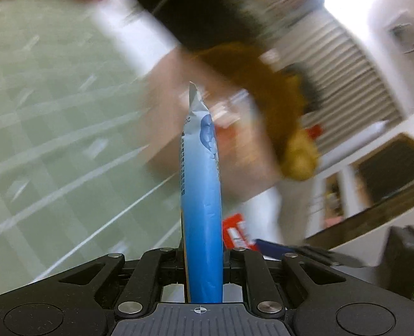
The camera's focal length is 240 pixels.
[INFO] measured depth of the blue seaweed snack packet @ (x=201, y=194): 9.3 cm
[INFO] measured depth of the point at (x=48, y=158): 18.7 cm
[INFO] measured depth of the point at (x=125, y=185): 24.0 cm
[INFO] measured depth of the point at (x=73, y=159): 20.8 cm
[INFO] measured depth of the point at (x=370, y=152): 341.8 cm
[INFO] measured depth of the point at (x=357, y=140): 384.2 cm
